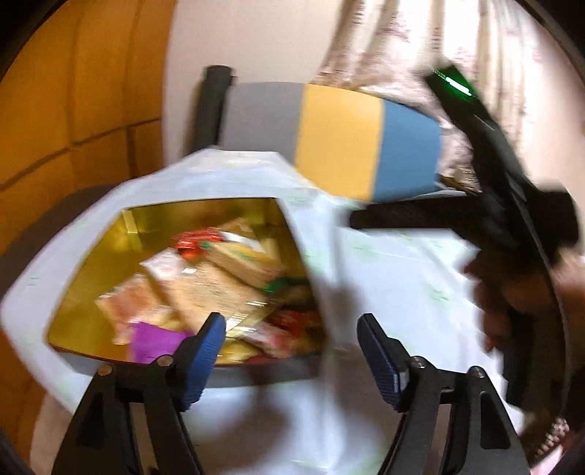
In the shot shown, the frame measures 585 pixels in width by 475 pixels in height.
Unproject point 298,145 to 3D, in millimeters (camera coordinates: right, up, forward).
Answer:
(40, 493, 933)

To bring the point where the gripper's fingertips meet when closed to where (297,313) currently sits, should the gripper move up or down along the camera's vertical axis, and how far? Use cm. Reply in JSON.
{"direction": "down", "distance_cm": 2.3}

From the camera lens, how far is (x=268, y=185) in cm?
53.4

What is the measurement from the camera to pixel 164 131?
112.1 cm

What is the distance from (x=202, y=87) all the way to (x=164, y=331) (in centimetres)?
125.9

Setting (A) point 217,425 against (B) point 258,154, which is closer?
(A) point 217,425

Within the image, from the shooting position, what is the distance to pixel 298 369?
17.3 centimetres

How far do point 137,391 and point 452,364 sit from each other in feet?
0.960

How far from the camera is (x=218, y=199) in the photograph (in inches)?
13.64

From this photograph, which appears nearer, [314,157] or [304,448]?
[304,448]

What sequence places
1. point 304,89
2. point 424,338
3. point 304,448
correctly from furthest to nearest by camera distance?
1. point 304,89
2. point 424,338
3. point 304,448

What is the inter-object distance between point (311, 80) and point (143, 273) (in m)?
1.232

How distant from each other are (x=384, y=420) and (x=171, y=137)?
161.1 centimetres

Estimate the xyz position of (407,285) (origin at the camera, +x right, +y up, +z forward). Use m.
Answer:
(0.173, -0.045, 0.299)

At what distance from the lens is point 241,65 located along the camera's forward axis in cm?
89.5

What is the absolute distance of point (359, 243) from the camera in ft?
1.214

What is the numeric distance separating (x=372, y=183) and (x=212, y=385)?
1.046 metres

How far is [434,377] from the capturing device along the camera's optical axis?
0.179ft

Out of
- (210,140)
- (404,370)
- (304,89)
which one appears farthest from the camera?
(210,140)

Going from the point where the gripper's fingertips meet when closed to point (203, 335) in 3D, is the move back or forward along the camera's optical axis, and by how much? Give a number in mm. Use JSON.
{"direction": "back", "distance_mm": 44}

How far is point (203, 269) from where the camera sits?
9.40 inches

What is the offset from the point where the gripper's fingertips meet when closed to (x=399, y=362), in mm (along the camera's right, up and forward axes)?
(40, -4, -63)

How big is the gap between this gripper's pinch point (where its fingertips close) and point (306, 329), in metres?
0.084

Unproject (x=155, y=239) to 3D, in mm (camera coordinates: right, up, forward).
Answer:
(-223, 26, 324)

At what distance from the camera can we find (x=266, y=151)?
951 millimetres

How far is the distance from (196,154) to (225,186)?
463 mm

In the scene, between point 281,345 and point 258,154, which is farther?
point 258,154
